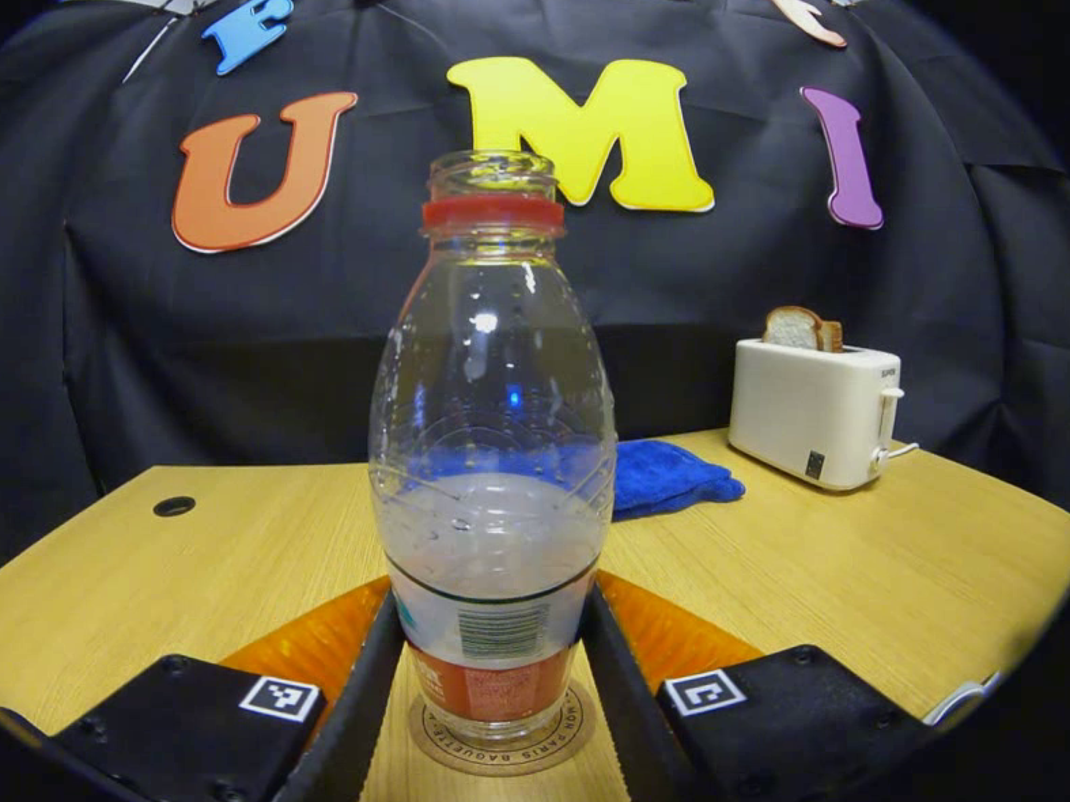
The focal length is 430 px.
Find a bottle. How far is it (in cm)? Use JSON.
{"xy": [490, 465], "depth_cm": 8.5}
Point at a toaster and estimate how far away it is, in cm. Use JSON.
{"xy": [816, 397], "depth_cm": 32.8}
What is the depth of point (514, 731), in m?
0.12
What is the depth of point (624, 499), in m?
0.34
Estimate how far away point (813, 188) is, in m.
0.50
